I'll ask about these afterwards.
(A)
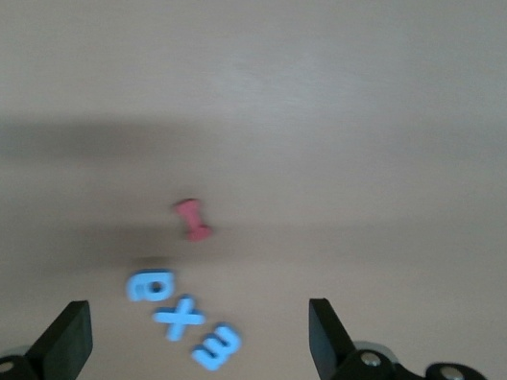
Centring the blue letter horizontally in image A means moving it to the right.
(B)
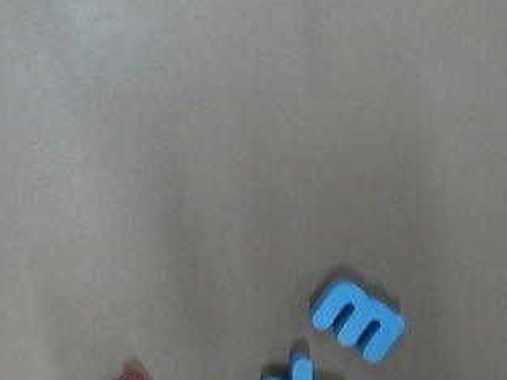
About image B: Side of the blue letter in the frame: right.
